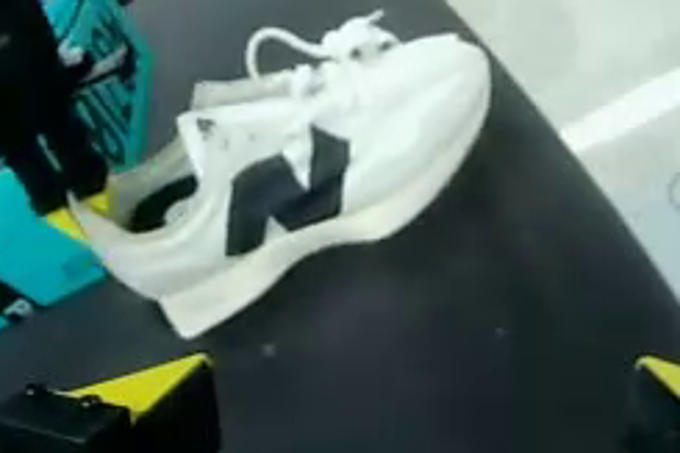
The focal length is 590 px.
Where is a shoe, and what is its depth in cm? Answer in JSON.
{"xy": [309, 157], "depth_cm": 34.4}
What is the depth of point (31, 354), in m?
0.46
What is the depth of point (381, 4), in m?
0.69
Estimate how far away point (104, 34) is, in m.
0.64
